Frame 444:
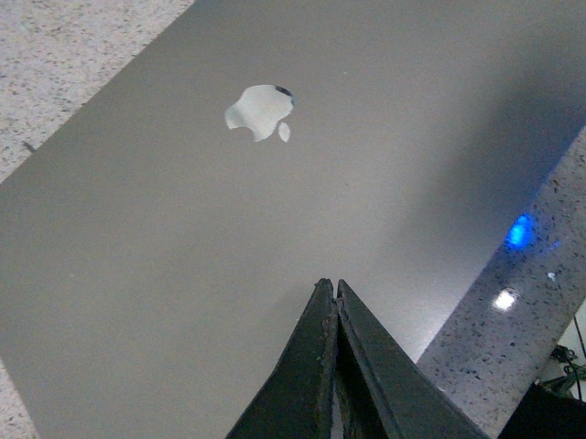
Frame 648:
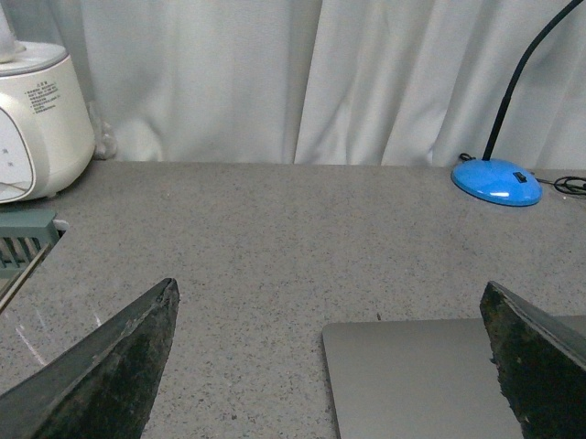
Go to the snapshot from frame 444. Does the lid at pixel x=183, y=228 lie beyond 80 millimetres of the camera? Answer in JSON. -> {"answer": true}
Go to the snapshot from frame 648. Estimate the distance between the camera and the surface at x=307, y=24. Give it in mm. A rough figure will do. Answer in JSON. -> {"answer_mm": 531}
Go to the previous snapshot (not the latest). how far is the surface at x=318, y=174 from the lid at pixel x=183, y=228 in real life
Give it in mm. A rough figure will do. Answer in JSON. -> {"answer_mm": 68}
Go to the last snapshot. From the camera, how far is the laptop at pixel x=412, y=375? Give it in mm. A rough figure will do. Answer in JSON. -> {"answer_mm": 305}
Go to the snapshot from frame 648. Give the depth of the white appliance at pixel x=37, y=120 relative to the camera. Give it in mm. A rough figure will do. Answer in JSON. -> {"answer_mm": 443}
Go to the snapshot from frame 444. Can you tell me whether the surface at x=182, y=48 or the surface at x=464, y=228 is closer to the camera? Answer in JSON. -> {"answer": "surface at x=464, y=228"}
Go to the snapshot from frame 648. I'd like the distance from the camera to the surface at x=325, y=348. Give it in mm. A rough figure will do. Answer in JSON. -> {"answer_mm": 320}
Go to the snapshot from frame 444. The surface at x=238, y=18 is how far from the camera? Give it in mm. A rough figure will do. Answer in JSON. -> {"answer_mm": 216}
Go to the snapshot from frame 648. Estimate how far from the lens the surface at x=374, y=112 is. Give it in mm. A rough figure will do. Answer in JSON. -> {"answer_mm": 631}
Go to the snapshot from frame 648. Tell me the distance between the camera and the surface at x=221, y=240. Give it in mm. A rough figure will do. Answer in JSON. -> {"answer_mm": 454}
